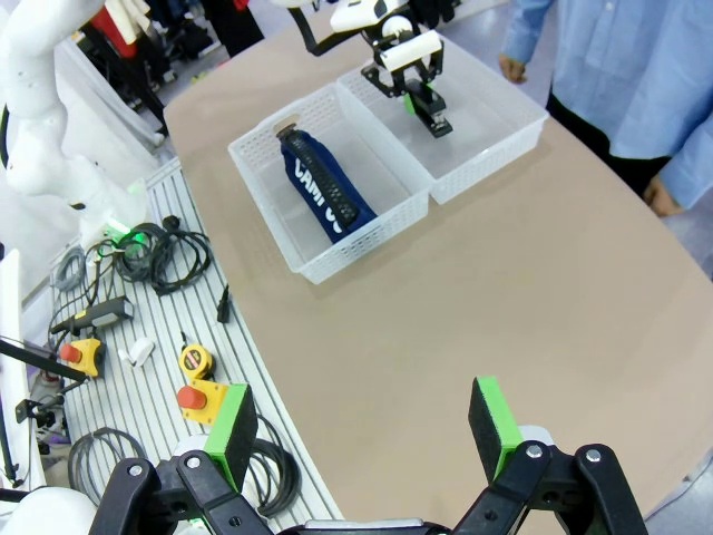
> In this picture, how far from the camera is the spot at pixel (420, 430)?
0.460 m.
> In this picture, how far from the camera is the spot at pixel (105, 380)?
0.762 m.
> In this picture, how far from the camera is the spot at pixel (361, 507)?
0.437 m.
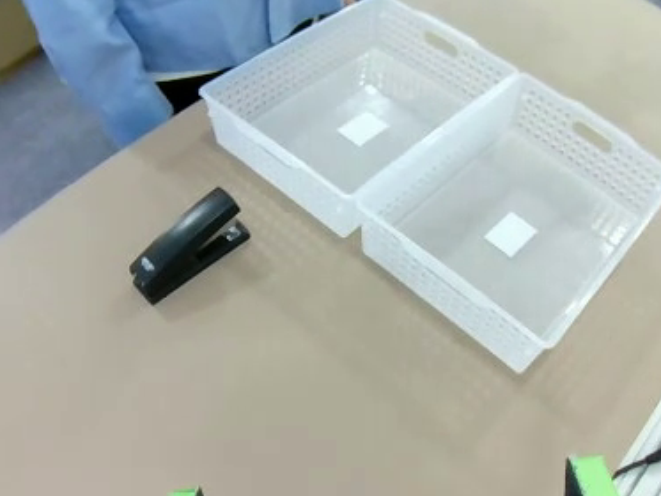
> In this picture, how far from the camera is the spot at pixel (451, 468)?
0.501 m.
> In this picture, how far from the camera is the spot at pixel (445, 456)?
0.507 m.
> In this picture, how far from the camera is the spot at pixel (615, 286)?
0.619 m.
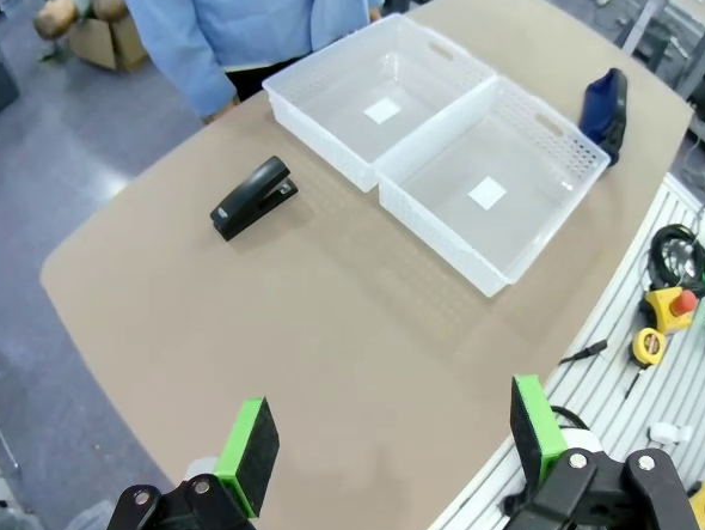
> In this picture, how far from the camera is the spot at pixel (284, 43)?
0.724 m.
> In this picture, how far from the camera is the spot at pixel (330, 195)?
0.579 m.
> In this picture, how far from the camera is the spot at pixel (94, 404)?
1.282 m.
